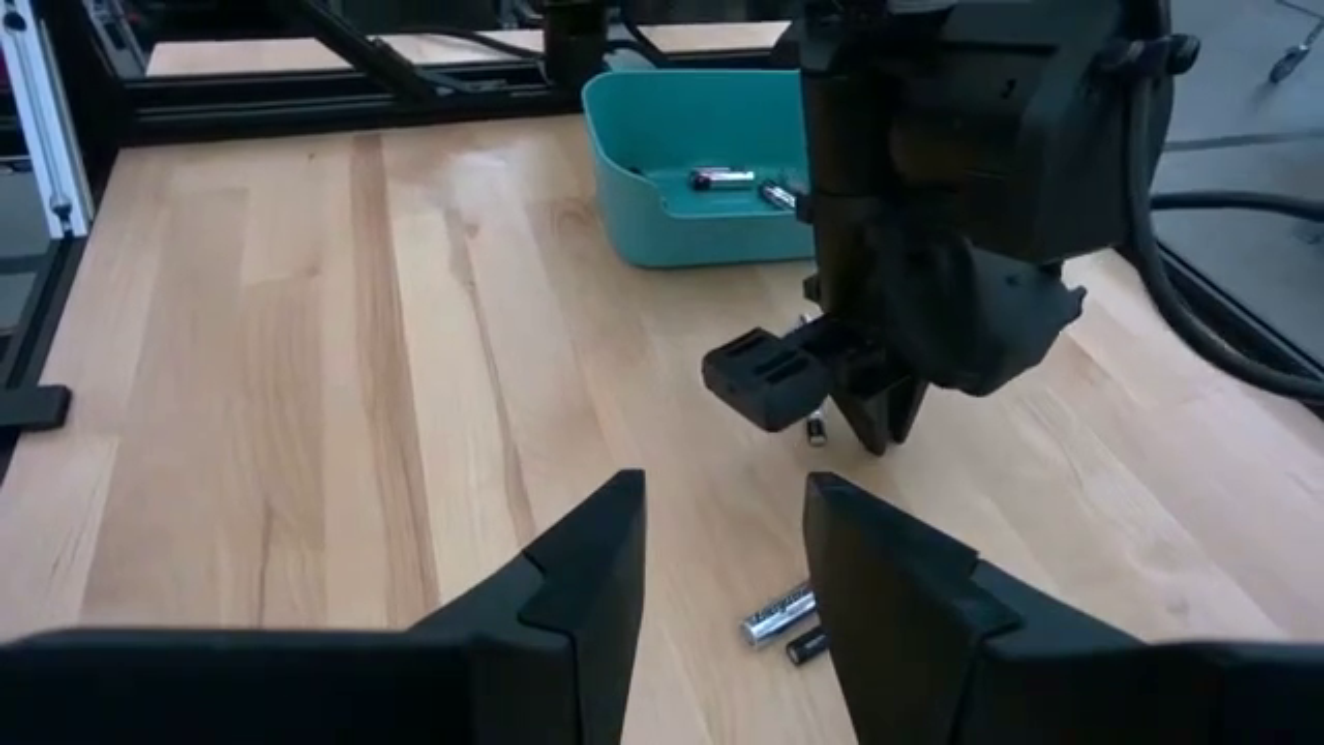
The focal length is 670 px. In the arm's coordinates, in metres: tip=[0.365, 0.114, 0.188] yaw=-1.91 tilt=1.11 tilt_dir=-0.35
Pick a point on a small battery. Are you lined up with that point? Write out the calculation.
Small battery: at (793, 609)
Going straight down, the gripper lands: below the picture
Offset right in the picture ~ 0.049 m
Offset up in the picture ~ 0.064 m
Picture right, in the arm's axes = (cos(yaw), sin(yaw)) = (cos(-1.91), sin(-1.91)) = (-0.333, -0.943)
Picture up, in the arm's axes = (-sin(yaw), cos(yaw)) = (0.943, -0.333)
Move = offset right * picture right + offset up * picture up = 0.049 * (-0.333, -0.943) + 0.064 * (0.943, -0.333) = (0.044, -0.068) m
New position = tip + move = (0.365, 0.114) + (0.044, -0.068) = (0.409, 0.046) m
Distance to move = sqrt(0.044**2 + (-0.068)**2) = 0.081 m
Lined up (within 0.02 m)? 0.081 >= 0.02, so no
